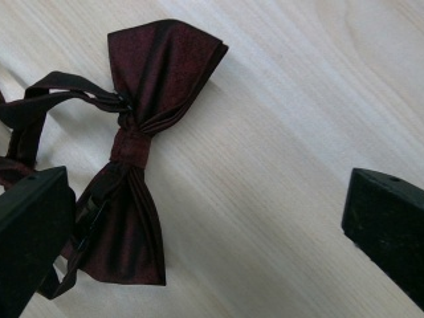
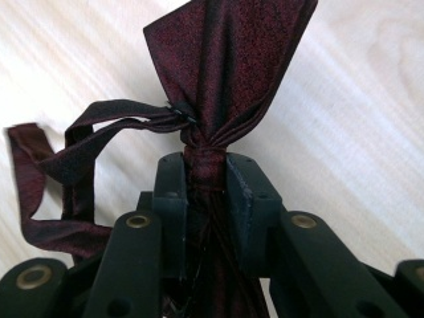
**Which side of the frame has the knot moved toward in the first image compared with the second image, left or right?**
left

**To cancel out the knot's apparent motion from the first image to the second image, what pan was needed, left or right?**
right

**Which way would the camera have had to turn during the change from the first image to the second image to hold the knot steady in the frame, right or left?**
right

